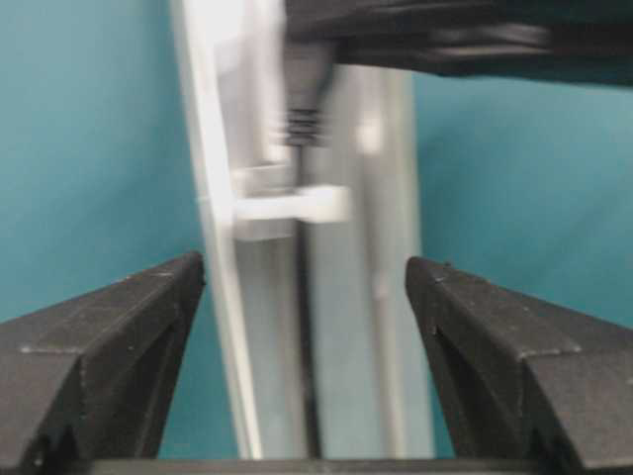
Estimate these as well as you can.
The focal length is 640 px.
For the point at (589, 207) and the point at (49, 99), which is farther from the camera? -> point at (589, 207)
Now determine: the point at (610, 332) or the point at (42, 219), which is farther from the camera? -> point at (42, 219)
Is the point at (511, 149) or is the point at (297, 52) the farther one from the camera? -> point at (511, 149)
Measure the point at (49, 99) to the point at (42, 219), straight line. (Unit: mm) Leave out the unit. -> 35
